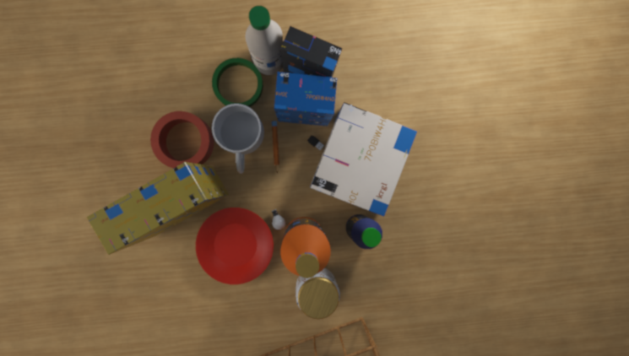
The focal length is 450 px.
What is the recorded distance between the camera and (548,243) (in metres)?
0.890

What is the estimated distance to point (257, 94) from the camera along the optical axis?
0.845 metres

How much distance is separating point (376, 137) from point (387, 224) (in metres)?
0.179

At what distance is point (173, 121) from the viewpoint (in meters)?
0.825

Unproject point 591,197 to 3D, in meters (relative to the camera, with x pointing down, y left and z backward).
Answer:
(0.039, -0.550, -0.894)

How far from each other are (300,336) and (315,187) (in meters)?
0.297

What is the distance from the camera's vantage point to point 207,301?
864 millimetres

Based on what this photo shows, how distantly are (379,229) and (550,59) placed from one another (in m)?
0.498

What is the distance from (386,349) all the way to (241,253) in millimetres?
339

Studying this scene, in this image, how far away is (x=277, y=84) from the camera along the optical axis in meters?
0.709

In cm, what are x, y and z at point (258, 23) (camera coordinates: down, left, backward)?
(-21.8, 7.8, -63.9)

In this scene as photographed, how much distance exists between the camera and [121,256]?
2.816ft

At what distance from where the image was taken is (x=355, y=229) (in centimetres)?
76.1

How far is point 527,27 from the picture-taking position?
2.919ft

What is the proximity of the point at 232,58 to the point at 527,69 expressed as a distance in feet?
1.880

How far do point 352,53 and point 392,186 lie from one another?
0.890ft

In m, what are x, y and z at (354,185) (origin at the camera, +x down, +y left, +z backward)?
(0.013, -0.071, -0.811)

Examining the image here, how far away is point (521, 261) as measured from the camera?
0.888m
